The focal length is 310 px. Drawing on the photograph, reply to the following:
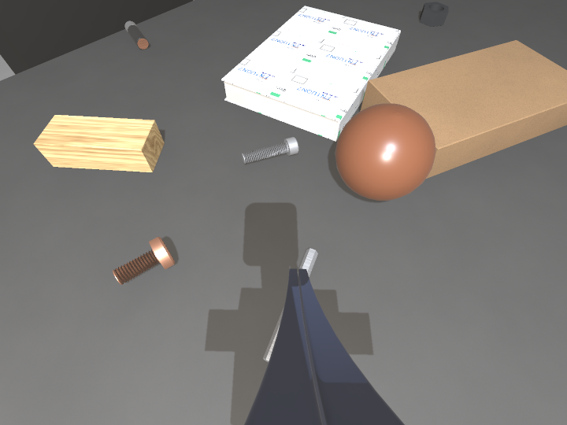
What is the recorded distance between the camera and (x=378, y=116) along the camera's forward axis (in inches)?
8.34

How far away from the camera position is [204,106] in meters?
0.326

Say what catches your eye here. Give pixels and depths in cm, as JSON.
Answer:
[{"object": "block", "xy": [101, 143], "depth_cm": 25.4}, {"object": "box", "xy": [479, 100], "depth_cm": 27.3}, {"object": "battery", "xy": [136, 35], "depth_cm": 37.9}, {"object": "ball", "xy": [385, 152], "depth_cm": 20.5}, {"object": "nut", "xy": [432, 16], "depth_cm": 41.9}, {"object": "book", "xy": [313, 70], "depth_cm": 32.3}]

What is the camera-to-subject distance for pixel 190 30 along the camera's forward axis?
416 mm

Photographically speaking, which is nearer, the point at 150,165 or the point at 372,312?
the point at 372,312

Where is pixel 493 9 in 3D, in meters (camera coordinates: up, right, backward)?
(0.301, 0.311, -0.460)

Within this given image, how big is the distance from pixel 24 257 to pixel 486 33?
574 mm

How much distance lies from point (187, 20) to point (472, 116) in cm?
38.5

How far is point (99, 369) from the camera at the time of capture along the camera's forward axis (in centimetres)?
18.7

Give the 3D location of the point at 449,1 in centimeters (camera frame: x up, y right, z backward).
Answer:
(32.1, 25.3, -47.3)

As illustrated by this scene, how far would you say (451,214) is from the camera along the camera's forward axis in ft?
0.829

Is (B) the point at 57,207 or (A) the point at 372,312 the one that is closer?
(A) the point at 372,312

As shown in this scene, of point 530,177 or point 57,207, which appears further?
point 530,177

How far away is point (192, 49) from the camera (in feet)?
1.275

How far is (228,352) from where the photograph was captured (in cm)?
19.3

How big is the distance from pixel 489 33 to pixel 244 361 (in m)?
0.506

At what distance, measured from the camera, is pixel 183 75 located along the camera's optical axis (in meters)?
0.357

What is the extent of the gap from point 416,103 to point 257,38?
0.790 feet
